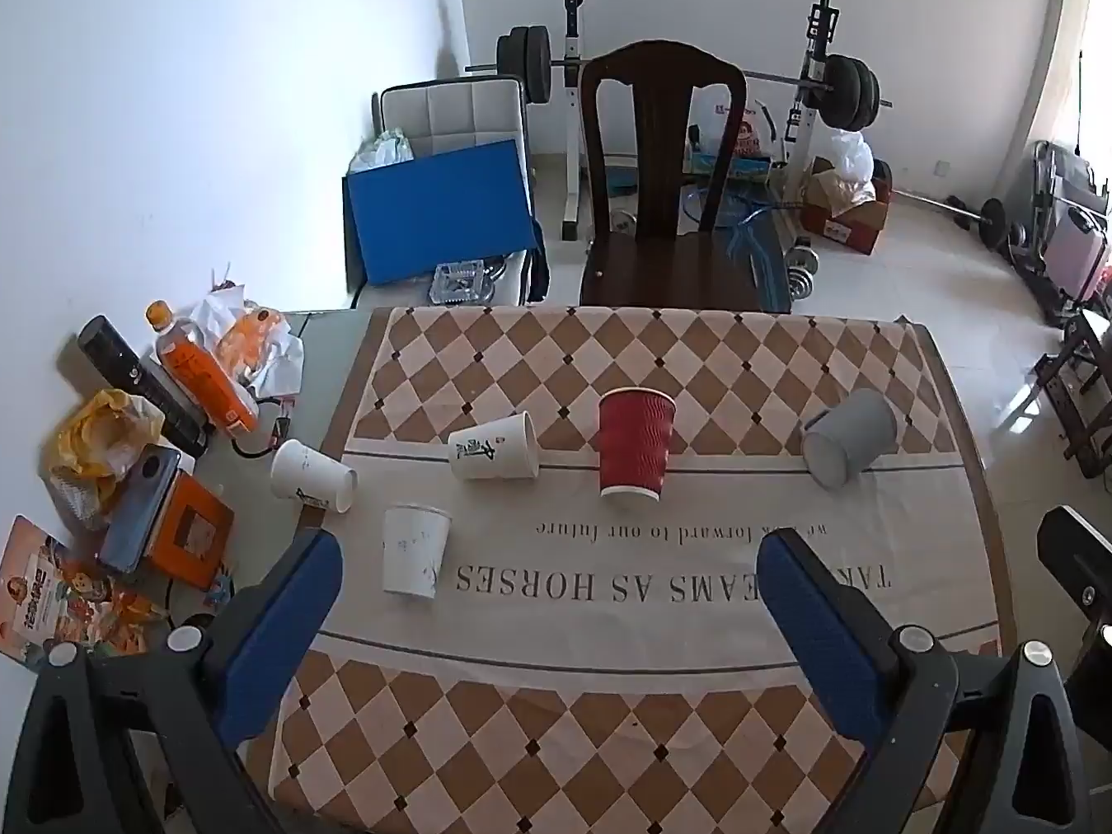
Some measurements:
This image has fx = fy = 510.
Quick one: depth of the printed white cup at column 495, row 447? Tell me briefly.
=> Maybe 52.4 centimeters.
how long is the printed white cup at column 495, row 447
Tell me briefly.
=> Roughly 9.8 centimeters at its longest.
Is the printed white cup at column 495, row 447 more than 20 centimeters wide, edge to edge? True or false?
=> false
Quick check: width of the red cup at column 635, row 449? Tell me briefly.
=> Something like 8.1 centimeters.
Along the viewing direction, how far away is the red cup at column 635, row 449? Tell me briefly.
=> Estimated at 50.5 centimeters.
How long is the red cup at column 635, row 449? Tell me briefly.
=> Estimated 11.5 centimeters.
